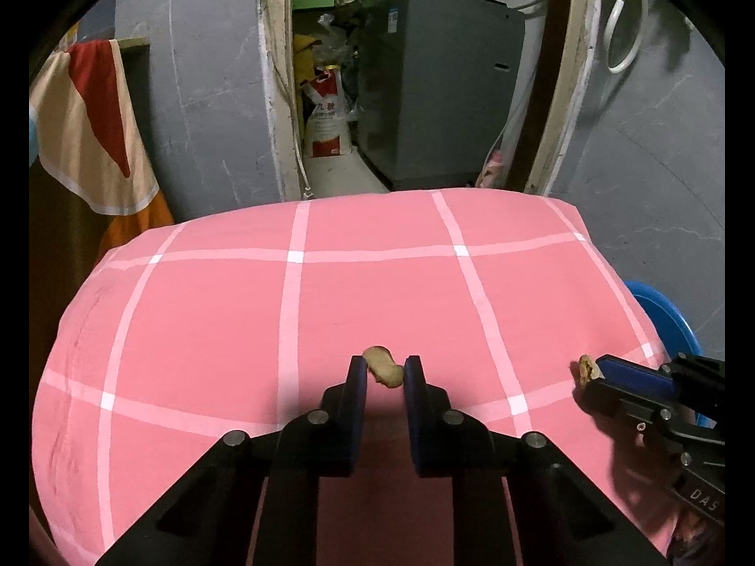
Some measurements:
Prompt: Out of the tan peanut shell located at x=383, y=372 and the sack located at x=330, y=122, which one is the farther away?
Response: The sack

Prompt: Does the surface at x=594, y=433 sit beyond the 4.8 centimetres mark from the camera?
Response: Yes

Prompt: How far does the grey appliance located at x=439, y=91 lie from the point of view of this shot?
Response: 74.2 centimetres

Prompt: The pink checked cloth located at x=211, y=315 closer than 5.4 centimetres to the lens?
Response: No

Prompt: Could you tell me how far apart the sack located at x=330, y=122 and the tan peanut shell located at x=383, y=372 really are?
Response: 139.9 centimetres

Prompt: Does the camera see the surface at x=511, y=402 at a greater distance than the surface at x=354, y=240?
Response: No

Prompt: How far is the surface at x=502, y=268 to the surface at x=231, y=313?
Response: 16.2 centimetres

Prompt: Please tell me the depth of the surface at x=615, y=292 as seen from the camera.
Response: 13.3 centimetres

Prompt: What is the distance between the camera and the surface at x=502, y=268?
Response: 16.2 centimetres

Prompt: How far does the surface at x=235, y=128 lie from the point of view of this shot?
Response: 39.7 centimetres

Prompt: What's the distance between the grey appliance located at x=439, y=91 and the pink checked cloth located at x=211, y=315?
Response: 95.1 centimetres

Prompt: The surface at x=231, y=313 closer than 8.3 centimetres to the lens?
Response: No

